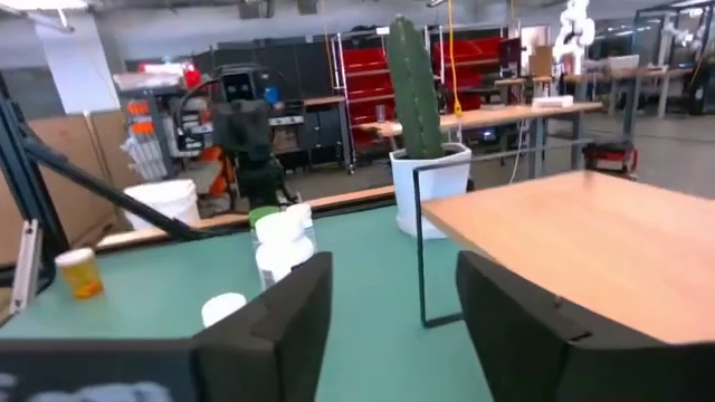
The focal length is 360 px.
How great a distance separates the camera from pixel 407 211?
0.608 meters

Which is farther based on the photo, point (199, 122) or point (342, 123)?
point (342, 123)

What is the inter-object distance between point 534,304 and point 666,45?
558.2 cm

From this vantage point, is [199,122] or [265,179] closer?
[199,122]

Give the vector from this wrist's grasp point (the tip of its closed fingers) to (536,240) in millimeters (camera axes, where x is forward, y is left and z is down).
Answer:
(138, -112, 7)

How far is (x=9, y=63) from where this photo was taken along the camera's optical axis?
12.251 ft

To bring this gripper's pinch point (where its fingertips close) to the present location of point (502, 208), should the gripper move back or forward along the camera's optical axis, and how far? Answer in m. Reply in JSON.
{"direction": "forward", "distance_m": 0.200}

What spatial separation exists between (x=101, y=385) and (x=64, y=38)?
5184 millimetres

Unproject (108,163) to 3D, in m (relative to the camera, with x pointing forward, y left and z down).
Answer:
(3.319, 2.316, -0.364)

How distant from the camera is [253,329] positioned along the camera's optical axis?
6.0 cm

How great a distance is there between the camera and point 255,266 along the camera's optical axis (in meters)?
0.568

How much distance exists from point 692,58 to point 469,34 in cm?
246.8

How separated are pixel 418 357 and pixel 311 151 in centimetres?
397.8

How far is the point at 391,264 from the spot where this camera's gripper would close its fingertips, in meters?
0.432

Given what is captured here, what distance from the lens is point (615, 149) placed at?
10.346ft

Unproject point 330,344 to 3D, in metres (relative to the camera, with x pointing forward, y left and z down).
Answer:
(0.384, 0.031, 0.151)

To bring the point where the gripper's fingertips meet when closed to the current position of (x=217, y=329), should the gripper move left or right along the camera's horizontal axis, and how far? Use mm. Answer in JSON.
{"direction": "left", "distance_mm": 34}

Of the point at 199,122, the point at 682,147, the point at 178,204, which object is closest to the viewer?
the point at 199,122

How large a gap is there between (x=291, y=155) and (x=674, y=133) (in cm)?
432.8

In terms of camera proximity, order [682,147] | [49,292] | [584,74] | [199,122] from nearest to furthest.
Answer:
[199,122] → [49,292] → [584,74] → [682,147]

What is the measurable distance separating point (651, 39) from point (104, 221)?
6.034 meters

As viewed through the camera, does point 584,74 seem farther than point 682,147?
No

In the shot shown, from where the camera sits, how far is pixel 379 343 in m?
0.378

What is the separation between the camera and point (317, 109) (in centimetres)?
411.9

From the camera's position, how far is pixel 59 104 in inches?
152.06

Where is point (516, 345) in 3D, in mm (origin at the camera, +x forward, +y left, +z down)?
(72, -32, 29)

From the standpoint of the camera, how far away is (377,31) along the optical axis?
13.219 feet
